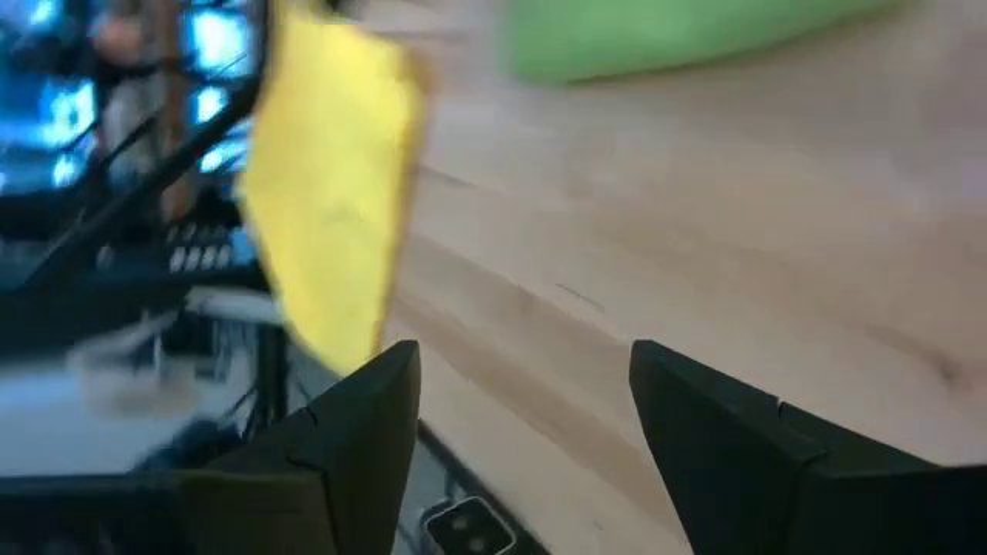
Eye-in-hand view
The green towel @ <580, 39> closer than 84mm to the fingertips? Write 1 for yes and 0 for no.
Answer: 0
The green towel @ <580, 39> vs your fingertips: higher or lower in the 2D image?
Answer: higher
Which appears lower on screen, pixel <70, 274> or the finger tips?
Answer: the finger tips
